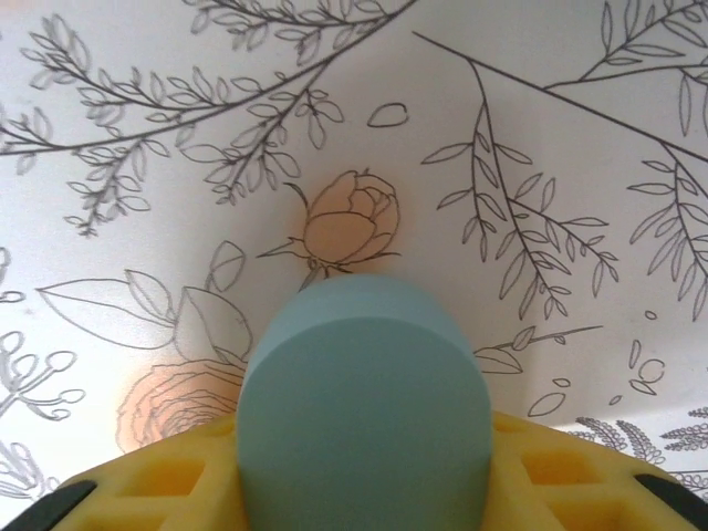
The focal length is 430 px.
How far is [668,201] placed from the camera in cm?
8.0

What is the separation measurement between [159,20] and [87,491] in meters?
0.072

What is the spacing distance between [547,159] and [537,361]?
1.64 inches

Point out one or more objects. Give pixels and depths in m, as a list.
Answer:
- teal case (365, 409): 0.063 m

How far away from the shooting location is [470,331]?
8.8 cm

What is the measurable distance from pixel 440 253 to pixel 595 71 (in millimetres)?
41

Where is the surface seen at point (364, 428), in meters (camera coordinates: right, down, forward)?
(0.001, 0.024, 0.063)

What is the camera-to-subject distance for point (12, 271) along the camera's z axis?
0.262 feet

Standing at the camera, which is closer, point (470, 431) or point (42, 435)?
point (470, 431)

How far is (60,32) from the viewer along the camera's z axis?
6.8 cm

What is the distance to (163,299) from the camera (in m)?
0.083

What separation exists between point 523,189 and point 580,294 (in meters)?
0.025

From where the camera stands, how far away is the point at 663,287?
86 mm

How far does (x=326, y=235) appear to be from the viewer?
0.080 m

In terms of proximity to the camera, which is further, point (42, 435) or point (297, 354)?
point (42, 435)

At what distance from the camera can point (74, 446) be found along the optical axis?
9.3cm

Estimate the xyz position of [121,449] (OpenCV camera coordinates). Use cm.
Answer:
(-5.2, 4.1, 9.4)
